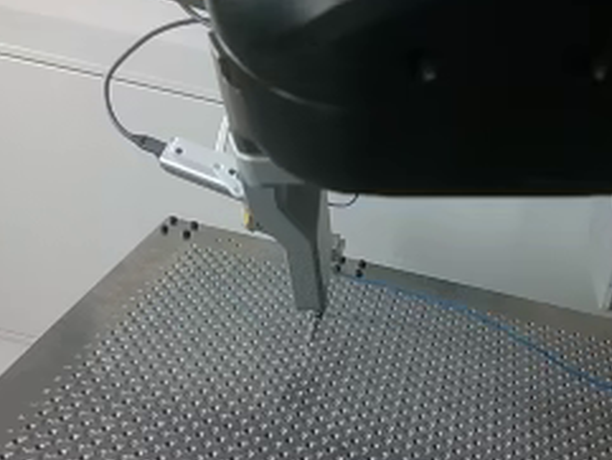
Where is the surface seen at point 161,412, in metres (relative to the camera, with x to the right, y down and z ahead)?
(-0.136, 0.174, 0.755)

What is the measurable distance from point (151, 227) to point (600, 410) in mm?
1121

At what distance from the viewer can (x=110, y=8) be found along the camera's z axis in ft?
5.465

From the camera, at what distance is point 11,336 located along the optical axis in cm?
193.6

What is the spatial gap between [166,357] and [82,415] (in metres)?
0.115

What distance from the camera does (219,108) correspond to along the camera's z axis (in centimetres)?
152.1

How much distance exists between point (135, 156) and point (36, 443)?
39.64 inches

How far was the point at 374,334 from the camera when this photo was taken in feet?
3.005

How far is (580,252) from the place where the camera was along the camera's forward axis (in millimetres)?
1499

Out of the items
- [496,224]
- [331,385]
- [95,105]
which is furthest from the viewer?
[95,105]

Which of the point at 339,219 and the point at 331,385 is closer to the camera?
the point at 331,385

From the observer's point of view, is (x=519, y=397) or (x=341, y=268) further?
(x=341, y=268)

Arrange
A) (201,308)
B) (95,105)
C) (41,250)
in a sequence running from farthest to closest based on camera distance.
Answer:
1. (41,250)
2. (95,105)
3. (201,308)

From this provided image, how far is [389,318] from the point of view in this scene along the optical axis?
0.951 meters

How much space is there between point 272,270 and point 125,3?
877 mm

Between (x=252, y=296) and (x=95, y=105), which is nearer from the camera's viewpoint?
(x=252, y=296)

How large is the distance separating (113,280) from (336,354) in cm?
28.5

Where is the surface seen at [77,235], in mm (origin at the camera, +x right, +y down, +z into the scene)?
(-495, 12, 1774)

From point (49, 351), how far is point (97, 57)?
36.71 inches

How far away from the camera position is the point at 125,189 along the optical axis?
1.686 metres

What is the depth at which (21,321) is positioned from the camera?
6.335 feet

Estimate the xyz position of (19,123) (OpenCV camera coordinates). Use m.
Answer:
(-0.581, -0.217, 1.681)

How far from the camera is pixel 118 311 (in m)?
0.899
